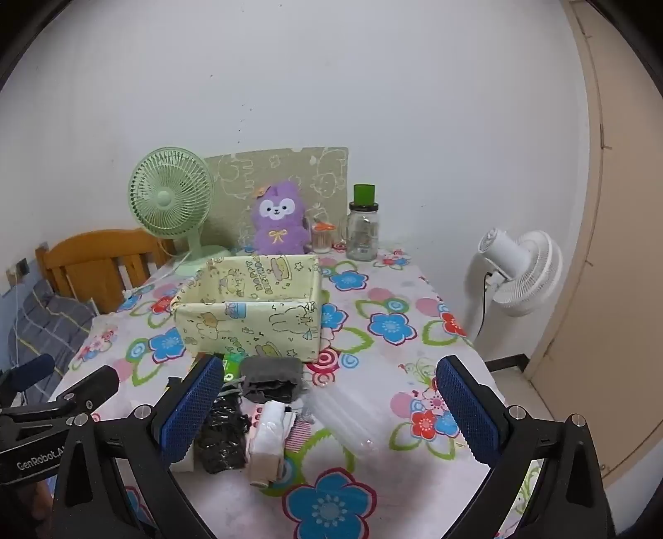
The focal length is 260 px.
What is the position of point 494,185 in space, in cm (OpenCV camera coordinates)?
(54.9, -32.7, 67.3)

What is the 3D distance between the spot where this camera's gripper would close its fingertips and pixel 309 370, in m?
0.213

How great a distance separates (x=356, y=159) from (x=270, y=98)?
0.976 feet

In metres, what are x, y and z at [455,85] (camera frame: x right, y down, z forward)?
(0.376, -0.594, 0.518)

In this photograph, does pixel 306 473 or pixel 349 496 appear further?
pixel 306 473

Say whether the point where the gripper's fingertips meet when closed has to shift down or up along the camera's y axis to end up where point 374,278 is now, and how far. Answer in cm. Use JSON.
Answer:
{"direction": "up", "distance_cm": 4.9}

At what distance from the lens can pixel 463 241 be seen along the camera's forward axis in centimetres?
76.3

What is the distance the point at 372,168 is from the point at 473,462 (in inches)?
27.20

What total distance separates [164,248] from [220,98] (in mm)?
486

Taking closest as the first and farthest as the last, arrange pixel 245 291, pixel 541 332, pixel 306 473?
pixel 306 473, pixel 245 291, pixel 541 332

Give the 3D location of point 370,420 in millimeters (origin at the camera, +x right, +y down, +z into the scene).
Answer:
(46, 152, 255)

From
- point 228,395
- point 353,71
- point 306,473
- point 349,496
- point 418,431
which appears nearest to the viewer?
point 349,496

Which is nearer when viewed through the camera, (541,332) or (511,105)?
(511,105)

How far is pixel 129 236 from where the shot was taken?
651mm

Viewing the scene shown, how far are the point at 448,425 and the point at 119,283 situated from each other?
1.093m

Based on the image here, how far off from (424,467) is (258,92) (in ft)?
2.720

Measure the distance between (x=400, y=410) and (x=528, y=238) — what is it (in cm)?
71.2

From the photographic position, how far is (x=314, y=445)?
228 mm

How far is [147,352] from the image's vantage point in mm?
334

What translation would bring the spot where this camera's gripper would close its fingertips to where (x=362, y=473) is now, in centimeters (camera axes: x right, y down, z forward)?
(3.1, 14.8, 6.8)

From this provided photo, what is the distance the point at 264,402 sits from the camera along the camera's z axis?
270mm

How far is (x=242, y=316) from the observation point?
291mm

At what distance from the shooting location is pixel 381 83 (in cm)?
52.9

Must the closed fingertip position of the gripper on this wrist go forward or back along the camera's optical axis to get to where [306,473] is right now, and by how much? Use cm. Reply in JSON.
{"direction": "forward", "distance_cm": 6.9}

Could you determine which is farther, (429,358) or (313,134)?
(313,134)

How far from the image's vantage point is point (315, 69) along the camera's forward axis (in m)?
0.505

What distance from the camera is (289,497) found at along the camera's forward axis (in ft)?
0.571
